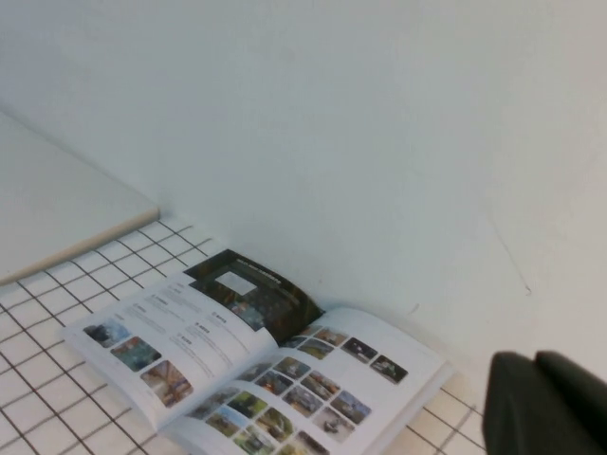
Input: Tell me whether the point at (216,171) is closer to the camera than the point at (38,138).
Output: Yes.
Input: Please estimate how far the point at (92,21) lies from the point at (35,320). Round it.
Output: Approx. 0.41 metres.
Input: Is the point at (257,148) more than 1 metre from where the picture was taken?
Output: No.
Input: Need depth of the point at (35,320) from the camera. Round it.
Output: Approx. 0.72 metres.
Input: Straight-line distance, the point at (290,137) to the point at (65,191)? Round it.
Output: Approx. 0.46 metres.
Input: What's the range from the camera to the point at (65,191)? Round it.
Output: Approx. 0.94 metres.
